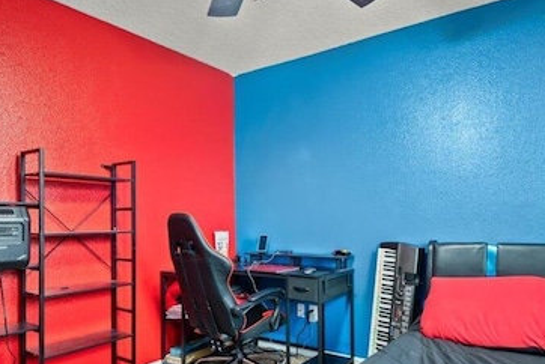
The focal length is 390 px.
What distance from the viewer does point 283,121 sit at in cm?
365

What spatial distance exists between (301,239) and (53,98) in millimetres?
2091

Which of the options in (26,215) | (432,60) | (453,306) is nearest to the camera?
(453,306)

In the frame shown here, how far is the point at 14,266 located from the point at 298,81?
251 centimetres

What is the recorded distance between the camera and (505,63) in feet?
8.24

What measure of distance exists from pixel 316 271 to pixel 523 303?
145 cm

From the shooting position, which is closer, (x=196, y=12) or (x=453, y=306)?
(x=453, y=306)

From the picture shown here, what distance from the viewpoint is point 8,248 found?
2252mm

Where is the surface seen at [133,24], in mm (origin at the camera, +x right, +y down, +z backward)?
(-983, -1122, -3115)

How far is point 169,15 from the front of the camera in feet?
9.68

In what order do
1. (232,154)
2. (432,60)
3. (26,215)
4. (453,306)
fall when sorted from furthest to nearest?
(232,154)
(432,60)
(26,215)
(453,306)

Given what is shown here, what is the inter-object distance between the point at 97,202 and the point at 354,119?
2.05m

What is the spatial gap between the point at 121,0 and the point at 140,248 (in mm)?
1747

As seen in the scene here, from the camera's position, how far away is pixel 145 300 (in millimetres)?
3161

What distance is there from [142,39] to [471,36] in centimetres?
246

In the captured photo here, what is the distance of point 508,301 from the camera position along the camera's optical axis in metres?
1.86

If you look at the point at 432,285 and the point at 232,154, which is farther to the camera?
the point at 232,154

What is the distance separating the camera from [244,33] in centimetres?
318

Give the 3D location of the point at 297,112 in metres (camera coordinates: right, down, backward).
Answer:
(0.25, -0.61, -3.56)

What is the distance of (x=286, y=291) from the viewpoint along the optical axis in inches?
112

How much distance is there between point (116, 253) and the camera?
2.98 metres

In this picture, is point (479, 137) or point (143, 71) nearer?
point (479, 137)

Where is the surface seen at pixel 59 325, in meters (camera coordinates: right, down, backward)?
(-1.39, 0.97, -2.66)
